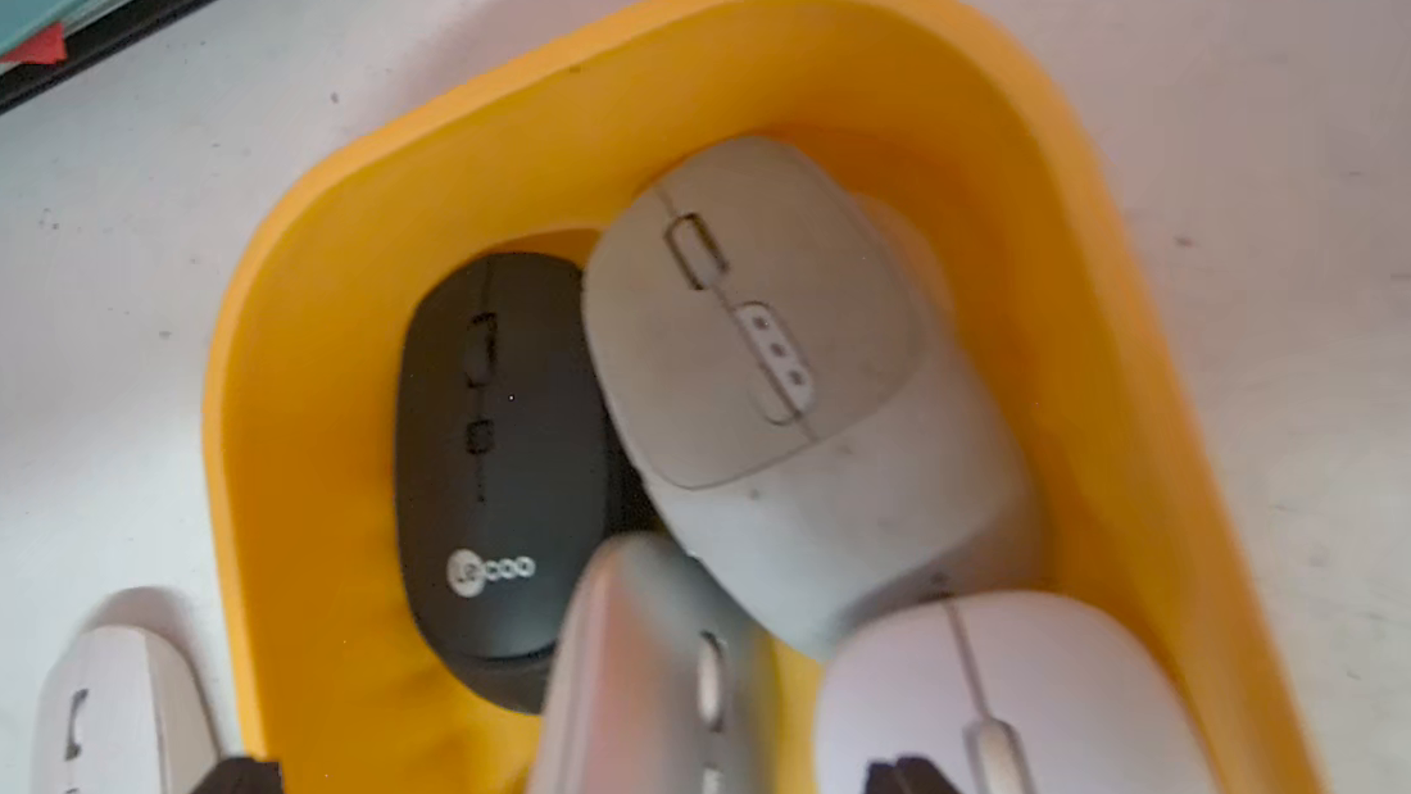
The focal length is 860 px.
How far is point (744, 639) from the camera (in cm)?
17.8
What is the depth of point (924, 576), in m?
0.159
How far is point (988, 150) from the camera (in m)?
0.144
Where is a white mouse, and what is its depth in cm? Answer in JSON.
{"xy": [806, 413], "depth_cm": 16.0}
